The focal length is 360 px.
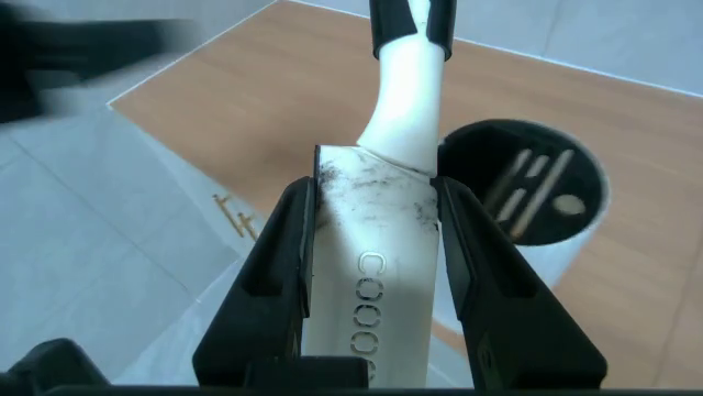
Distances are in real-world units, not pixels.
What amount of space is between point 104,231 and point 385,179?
3.486 feet

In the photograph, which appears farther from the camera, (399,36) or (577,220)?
(577,220)

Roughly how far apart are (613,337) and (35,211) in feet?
3.660

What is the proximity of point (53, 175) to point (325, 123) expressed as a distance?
65.2 cm

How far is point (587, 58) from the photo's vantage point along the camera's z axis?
65.3cm

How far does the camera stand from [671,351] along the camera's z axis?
0.369 meters

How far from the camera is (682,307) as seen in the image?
0.393m

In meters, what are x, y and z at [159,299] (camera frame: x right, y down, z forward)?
(-0.635, 0.340, 1.183)

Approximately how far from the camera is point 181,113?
33.14 inches

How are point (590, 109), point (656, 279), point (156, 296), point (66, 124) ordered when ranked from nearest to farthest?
point (656, 279), point (590, 109), point (66, 124), point (156, 296)

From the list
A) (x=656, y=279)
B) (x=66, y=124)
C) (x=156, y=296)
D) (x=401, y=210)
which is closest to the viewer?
(x=401, y=210)

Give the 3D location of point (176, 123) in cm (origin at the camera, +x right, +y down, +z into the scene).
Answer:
(-40.1, -17.0, 81.9)

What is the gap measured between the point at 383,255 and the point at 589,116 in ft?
2.068

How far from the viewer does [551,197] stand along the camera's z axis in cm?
29.4

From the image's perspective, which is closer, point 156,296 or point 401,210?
point 401,210

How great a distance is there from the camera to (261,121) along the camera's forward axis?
0.760 m

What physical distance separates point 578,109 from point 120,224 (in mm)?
1109

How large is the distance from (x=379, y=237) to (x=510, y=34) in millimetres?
740

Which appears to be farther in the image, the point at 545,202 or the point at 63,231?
the point at 63,231

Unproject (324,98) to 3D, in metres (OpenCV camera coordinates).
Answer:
(-0.056, -0.213, 0.770)

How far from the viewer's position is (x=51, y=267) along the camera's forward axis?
0.904 m

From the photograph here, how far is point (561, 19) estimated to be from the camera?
0.633m

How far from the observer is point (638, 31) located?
1.886 ft
